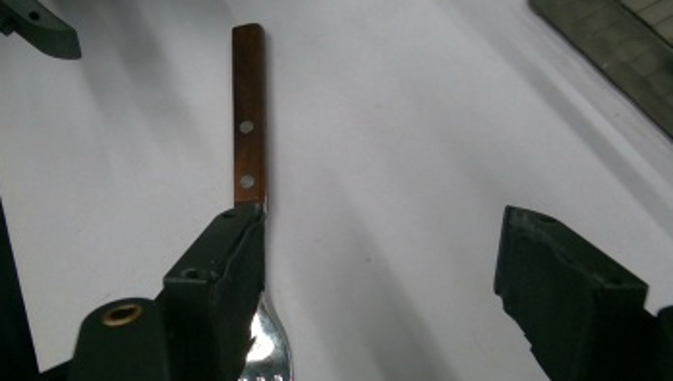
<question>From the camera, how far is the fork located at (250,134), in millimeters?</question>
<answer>Roughly 183 mm.</answer>
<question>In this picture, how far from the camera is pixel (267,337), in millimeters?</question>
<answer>That's 155 mm.</answer>
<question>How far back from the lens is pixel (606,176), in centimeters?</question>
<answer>I'd estimate 16.8 cm.</answer>
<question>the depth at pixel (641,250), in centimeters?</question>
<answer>Pixel (641,250) sits about 15.5 cm away.</answer>
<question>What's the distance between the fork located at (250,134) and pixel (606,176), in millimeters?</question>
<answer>Roughly 148 mm in a straight line.</answer>
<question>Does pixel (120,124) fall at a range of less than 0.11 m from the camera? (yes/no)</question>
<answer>no</answer>
